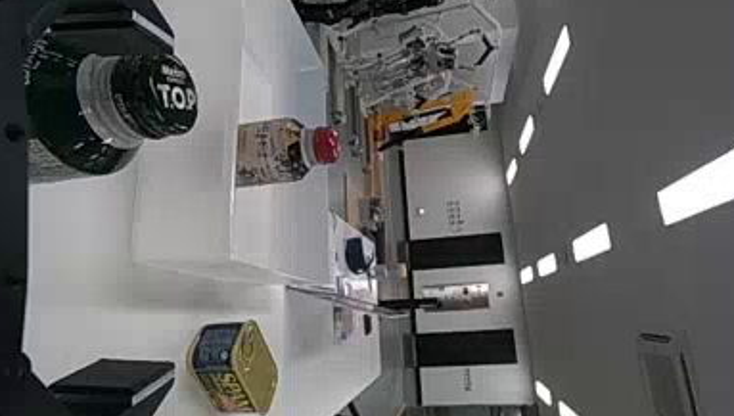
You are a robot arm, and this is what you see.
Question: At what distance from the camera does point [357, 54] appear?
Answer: Roughly 4.87 m.

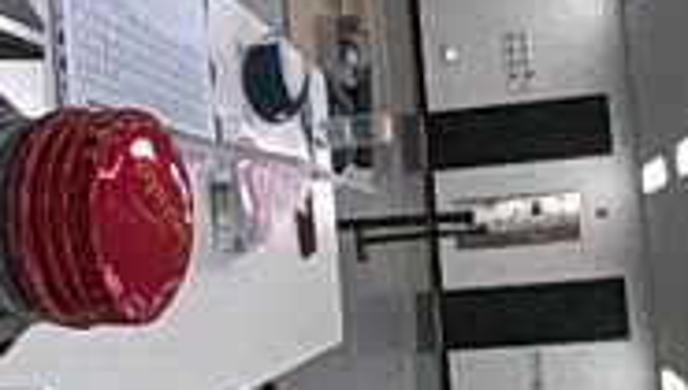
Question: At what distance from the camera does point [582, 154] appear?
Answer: Roughly 8.89 m.

